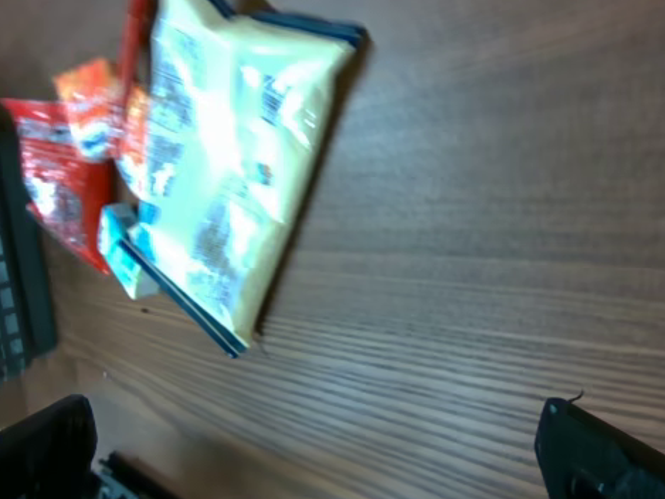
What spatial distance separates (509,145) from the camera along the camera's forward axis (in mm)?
199

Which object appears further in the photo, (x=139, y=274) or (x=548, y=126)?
(x=139, y=274)

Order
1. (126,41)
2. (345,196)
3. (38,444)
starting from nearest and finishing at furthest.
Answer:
(38,444), (345,196), (126,41)

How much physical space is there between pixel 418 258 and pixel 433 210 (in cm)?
2.7

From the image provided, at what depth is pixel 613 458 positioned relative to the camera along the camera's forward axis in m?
0.073

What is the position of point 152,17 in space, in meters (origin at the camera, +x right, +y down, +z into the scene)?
(-0.133, -0.171, 0.332)

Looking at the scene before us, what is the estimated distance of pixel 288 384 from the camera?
32.7cm

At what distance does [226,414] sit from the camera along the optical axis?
38.9 cm

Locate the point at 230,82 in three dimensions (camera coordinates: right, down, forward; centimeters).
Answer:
(-5.9, -9.6, 26.4)

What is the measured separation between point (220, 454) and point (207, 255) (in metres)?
0.210

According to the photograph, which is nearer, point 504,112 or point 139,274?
point 504,112

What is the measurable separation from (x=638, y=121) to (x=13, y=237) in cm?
67.1

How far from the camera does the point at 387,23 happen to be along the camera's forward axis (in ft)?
0.734

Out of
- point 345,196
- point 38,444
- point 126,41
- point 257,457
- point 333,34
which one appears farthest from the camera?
point 257,457

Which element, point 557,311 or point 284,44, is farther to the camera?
point 284,44

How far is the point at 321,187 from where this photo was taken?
0.889ft

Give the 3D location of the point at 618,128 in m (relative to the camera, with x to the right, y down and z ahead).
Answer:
(0.106, -0.045, 0.173)

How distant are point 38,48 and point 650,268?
590 mm

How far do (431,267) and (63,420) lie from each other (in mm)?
183

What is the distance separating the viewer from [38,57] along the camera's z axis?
495 millimetres

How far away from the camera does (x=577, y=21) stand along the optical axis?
6.87 inches

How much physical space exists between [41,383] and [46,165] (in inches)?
19.41

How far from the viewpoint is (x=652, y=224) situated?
0.565 ft
